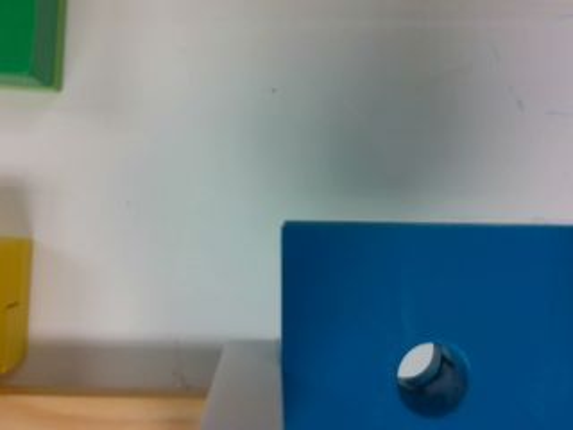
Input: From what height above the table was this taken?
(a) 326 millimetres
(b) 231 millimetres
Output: (b)
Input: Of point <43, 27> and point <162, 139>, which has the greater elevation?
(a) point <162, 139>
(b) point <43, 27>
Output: (b)
